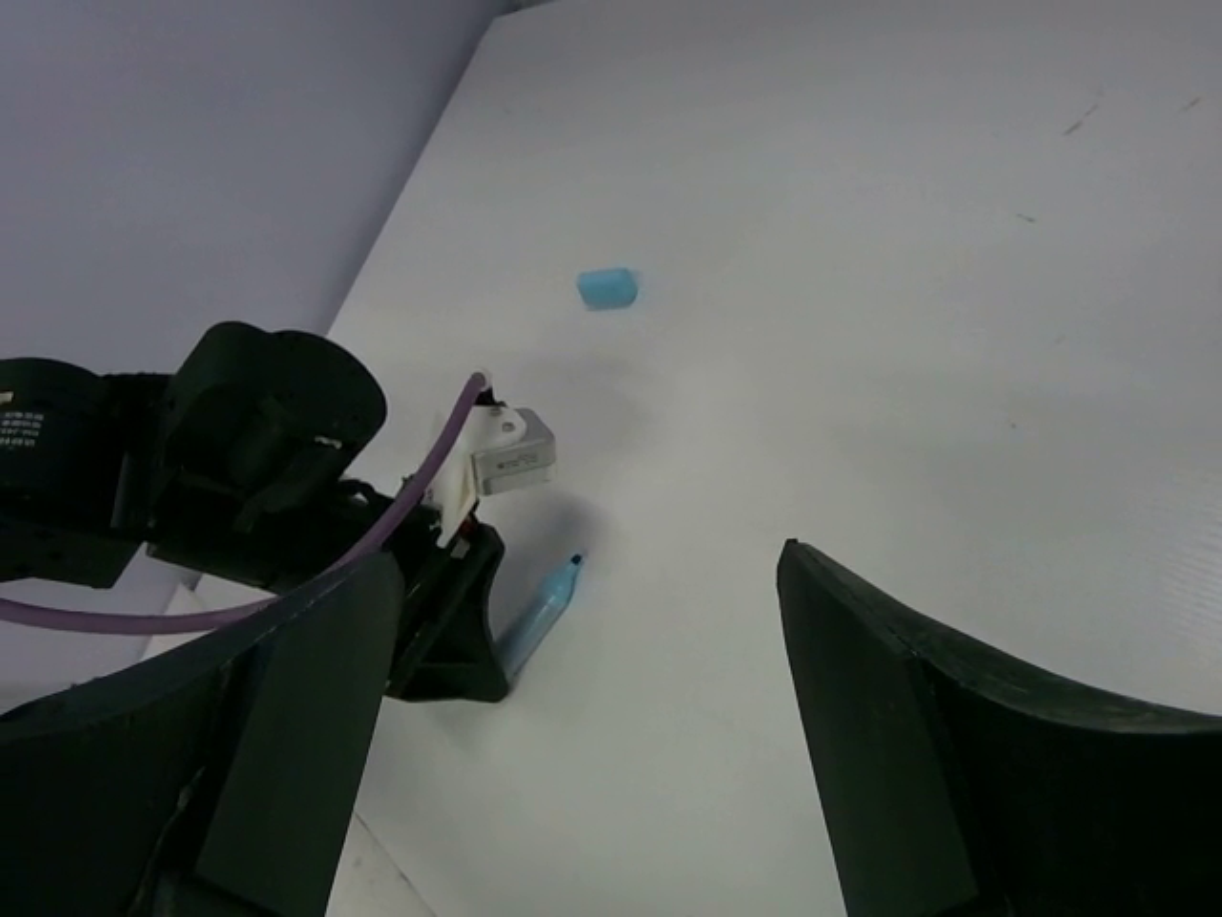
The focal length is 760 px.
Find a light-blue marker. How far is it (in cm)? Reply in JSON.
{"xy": [520, 640], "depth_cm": 44.7}
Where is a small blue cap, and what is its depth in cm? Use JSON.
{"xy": [608, 287], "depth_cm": 50.5}
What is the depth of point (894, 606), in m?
0.108
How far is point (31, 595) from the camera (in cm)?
68.8
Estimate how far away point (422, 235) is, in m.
0.731
